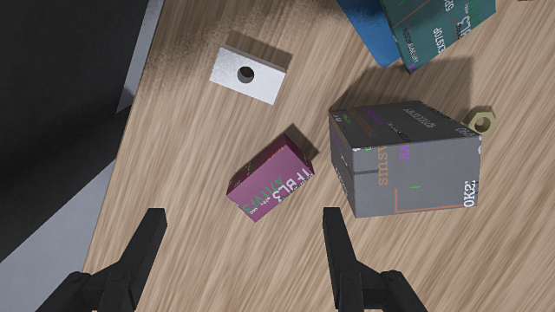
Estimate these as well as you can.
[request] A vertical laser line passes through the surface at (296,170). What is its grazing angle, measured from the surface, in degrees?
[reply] 90°
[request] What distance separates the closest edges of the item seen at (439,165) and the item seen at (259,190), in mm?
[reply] 21 millimeters
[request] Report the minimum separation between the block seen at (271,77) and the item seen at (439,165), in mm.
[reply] 57 millimeters
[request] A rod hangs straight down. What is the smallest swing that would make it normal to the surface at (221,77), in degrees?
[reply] 0°
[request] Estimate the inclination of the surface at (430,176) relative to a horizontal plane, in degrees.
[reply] 0°
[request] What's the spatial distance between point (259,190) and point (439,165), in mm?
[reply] 174 millimeters
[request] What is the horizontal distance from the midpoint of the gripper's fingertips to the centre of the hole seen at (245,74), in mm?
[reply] 38 millimeters
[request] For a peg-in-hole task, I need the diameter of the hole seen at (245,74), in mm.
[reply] 16 millimeters
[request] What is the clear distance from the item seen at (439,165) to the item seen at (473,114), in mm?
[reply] 46 millimeters
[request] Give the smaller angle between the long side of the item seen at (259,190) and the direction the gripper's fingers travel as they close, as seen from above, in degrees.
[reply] 42°
